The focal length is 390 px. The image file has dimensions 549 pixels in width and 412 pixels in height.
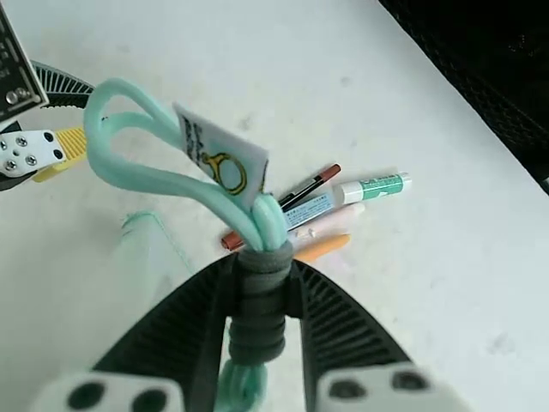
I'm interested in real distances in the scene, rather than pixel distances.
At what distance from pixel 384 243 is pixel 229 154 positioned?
0.30m

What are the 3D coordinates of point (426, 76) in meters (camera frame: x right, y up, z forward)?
(0.168, 0.151, 0.452)

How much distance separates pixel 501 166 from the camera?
1.470 ft

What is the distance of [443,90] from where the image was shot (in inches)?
17.90

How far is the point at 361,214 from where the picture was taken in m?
0.38

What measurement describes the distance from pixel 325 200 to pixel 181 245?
0.13m

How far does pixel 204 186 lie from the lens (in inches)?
4.61

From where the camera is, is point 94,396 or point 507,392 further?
point 507,392

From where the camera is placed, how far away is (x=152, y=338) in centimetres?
9.2

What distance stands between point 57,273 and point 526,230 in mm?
466

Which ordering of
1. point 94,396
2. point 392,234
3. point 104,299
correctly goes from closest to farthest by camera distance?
point 94,396
point 104,299
point 392,234

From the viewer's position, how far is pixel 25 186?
0.30 meters

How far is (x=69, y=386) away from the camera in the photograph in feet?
0.24

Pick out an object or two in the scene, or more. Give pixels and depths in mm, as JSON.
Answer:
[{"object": "brown pen", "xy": [310, 183], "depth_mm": 363}, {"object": "green-and-white marker", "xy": [374, 186], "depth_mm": 371}, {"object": "blue-labelled stick", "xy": [314, 209], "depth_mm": 349}, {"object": "orange pen", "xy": [322, 249], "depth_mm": 352}]

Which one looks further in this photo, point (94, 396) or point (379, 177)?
point (379, 177)

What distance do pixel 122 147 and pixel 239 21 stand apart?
0.18 meters

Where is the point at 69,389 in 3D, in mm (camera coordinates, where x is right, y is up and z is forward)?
(-40, -34, 72)

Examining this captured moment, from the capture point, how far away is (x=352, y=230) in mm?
374
